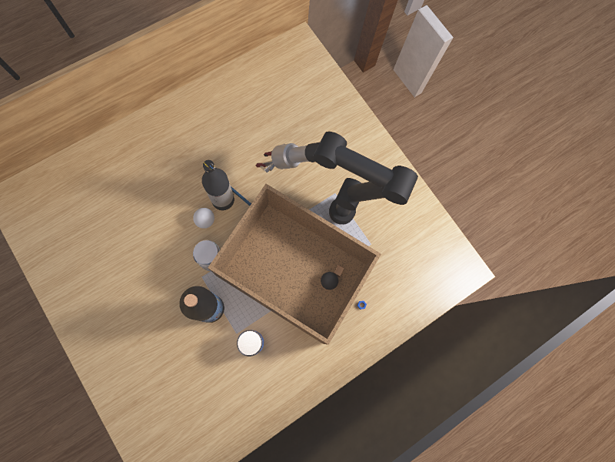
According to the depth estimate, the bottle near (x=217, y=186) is 1.3 m from the camera.
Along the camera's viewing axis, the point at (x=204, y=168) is 1.2 m out.
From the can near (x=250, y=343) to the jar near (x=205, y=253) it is 0.3 m.
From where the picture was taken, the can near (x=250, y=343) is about 1.3 m away.
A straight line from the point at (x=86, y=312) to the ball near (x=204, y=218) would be 0.5 m long.
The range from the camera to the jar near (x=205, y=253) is 1.3 m.
